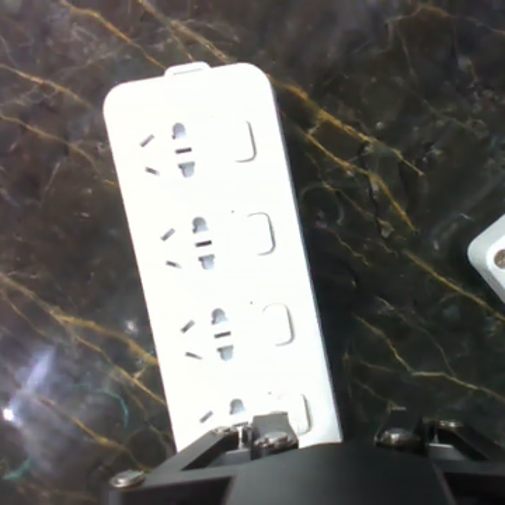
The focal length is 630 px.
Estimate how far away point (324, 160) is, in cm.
30.9
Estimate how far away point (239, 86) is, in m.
0.278
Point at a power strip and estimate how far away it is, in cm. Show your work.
Position in the image: (192, 118)
Opposite edges: (141, 278), (302, 244)
Size in the image = sqrt((302 - 141)^2 + (278 - 244)^2) = 165 px
True size: about 7.2 cm
Depth = focal length * true size / size in the image = 630 * 7.2 / 165 = 27.5 cm
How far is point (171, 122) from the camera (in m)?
0.276
